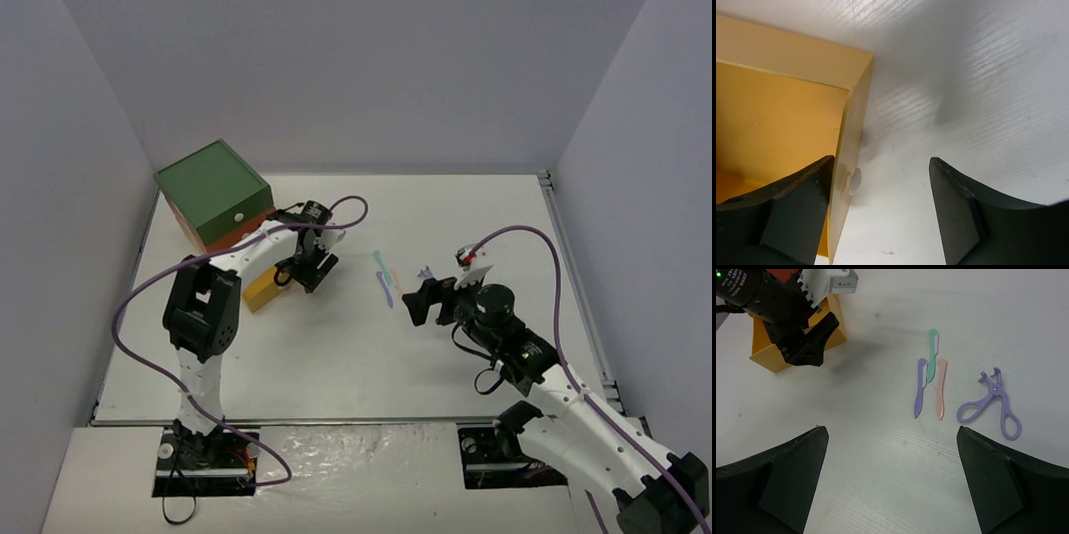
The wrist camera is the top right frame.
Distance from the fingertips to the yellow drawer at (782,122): 97 mm.
